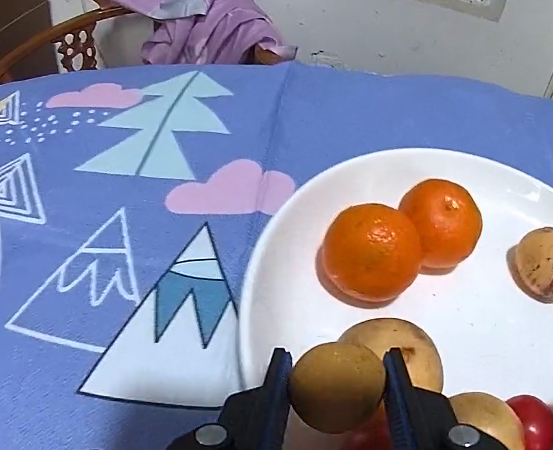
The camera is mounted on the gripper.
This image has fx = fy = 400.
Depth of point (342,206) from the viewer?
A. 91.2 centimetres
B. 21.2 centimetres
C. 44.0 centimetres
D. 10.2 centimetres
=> B
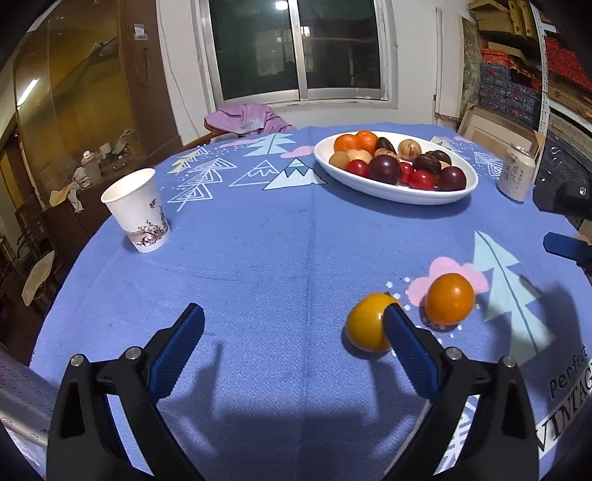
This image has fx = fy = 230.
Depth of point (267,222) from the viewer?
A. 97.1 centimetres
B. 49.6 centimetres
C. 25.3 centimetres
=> C
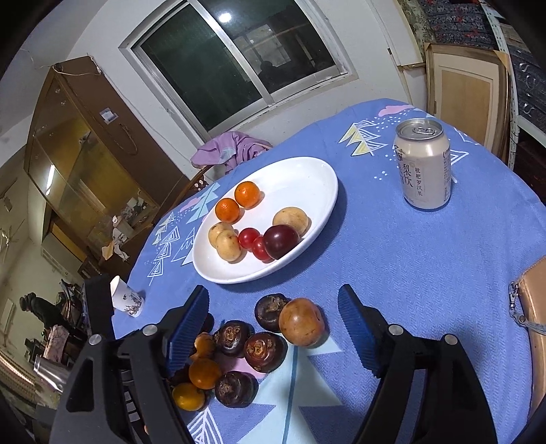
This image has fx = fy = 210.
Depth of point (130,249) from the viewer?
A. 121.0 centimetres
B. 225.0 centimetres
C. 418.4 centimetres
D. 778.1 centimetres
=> A
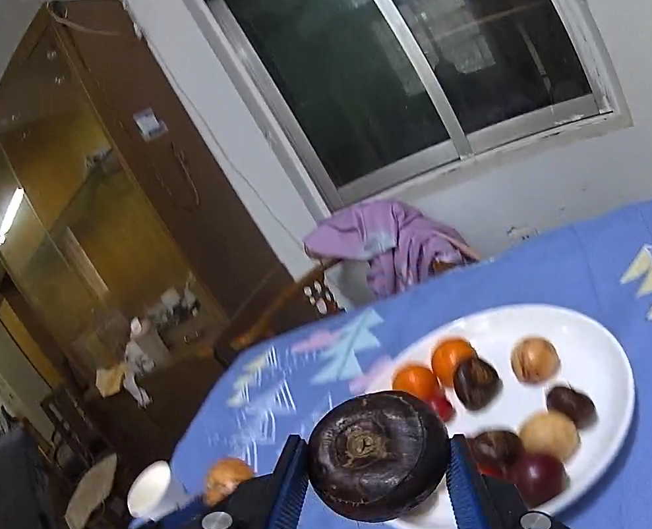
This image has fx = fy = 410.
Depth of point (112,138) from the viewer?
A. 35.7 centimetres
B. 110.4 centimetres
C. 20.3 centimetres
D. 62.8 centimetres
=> B
